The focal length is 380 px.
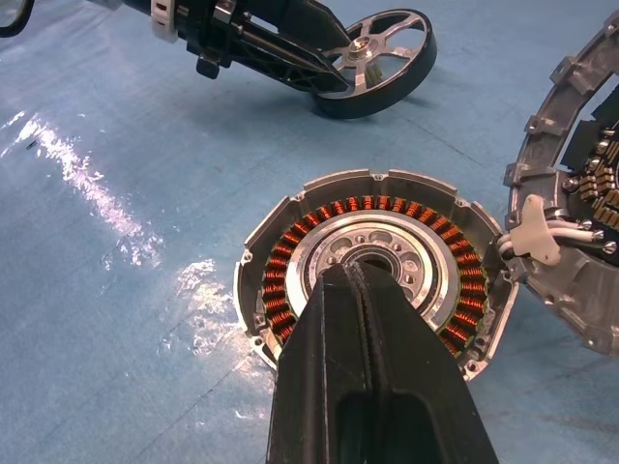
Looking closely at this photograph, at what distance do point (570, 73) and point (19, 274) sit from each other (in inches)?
10.94

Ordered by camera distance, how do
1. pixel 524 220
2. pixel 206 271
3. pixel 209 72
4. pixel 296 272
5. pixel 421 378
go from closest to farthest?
pixel 421 378 < pixel 524 220 < pixel 296 272 < pixel 206 271 < pixel 209 72

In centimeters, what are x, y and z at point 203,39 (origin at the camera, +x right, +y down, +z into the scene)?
(-6.0, -11.6, 22.7)

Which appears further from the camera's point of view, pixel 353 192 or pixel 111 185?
pixel 111 185

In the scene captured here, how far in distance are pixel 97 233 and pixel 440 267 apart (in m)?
0.19

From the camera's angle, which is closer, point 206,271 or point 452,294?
point 452,294

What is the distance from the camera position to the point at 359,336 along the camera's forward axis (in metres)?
0.07

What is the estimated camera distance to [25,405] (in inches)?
6.48

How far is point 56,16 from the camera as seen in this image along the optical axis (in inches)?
19.96

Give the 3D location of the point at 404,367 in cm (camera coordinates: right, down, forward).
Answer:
(1.6, 2.2, 6.1)

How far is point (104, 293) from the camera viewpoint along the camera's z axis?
196 millimetres

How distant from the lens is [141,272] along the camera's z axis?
20.1cm

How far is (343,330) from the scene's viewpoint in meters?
0.07

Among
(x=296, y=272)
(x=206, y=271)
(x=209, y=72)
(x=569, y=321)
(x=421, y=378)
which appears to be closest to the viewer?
(x=421, y=378)

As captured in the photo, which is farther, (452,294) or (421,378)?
(452,294)

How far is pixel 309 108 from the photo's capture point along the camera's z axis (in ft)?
0.89

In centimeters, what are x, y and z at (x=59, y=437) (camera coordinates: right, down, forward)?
(-9.9, 8.3, 15.3)

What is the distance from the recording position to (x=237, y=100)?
0.964 feet

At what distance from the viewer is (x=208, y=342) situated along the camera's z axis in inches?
6.59

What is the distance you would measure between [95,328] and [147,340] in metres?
0.03

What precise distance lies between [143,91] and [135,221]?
0.16 m

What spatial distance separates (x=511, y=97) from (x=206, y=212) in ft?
0.69

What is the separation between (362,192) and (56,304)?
0.546 ft
